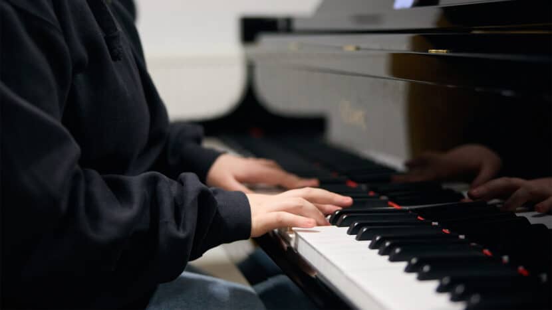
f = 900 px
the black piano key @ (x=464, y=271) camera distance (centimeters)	90.9
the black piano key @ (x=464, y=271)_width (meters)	0.010
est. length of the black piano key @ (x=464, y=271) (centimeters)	9.9
